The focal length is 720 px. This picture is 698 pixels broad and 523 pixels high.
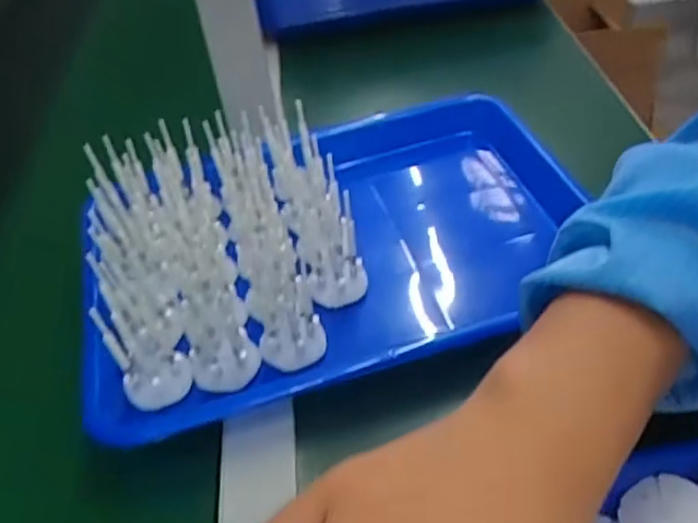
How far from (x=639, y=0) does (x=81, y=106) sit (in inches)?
61.85

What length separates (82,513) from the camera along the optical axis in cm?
79.9

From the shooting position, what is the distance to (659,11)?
2113 mm

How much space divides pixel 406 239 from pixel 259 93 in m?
0.34

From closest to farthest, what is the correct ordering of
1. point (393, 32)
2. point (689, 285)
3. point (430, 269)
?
point (689, 285)
point (430, 269)
point (393, 32)

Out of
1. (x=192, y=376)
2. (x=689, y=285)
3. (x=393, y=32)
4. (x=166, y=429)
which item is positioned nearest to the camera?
(x=689, y=285)

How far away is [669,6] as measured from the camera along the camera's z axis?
2146mm

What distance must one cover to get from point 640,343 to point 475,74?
1.889 feet

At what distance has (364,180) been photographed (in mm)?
557

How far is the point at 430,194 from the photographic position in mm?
545

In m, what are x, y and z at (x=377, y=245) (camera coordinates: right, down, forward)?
(0.020, -0.011, 0.507)

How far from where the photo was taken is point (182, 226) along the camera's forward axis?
0.48 m

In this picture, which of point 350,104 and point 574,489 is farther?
point 350,104

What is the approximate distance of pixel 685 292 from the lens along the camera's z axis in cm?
28.4

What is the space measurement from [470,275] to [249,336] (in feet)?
0.49

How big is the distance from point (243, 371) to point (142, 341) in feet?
0.21

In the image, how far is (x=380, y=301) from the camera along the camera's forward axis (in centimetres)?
48.1

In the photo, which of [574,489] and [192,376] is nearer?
[574,489]

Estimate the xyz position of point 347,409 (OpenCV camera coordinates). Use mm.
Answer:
(-1, 82, 398)

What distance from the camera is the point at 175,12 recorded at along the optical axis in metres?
1.10

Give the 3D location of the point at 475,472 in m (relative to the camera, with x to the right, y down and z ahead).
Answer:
(0.046, 0.076, 0.257)

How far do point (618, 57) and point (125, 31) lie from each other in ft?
2.70

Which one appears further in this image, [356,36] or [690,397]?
[356,36]
